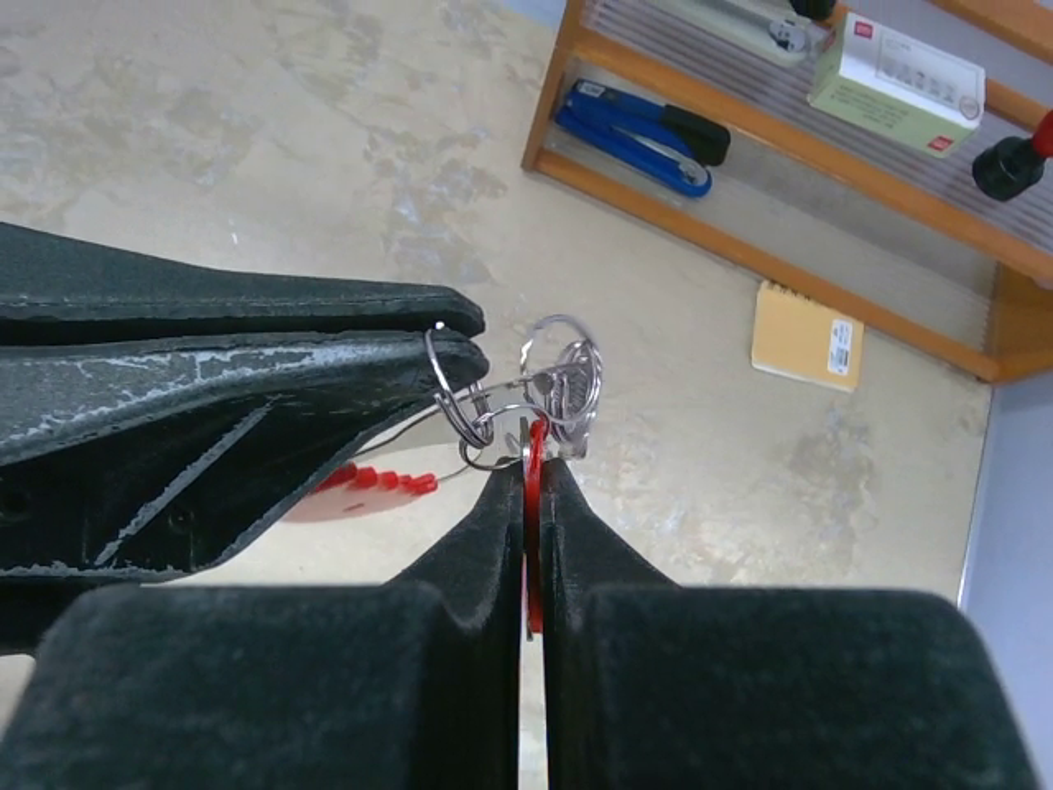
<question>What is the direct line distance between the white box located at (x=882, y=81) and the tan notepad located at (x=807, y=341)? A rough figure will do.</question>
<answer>Best guess: 22 centimeters.</answer>
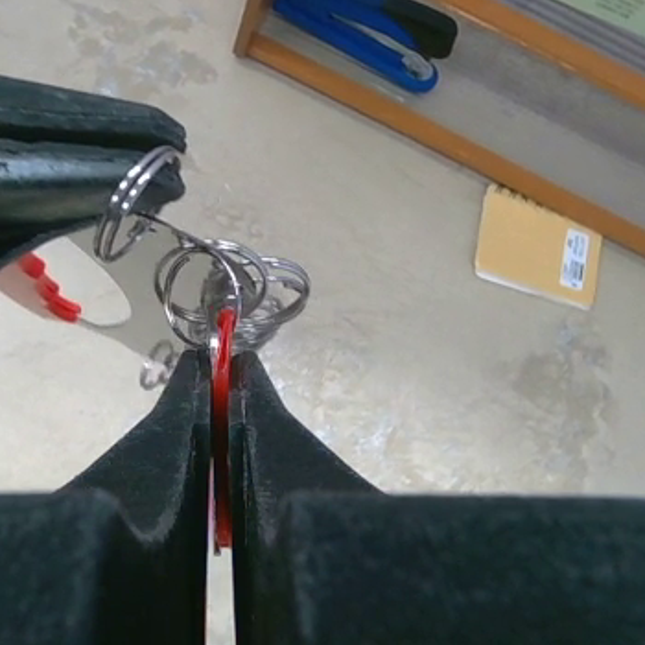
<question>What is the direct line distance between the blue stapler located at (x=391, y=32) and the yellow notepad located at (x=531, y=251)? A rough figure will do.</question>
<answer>Best guess: 21 centimeters.</answer>
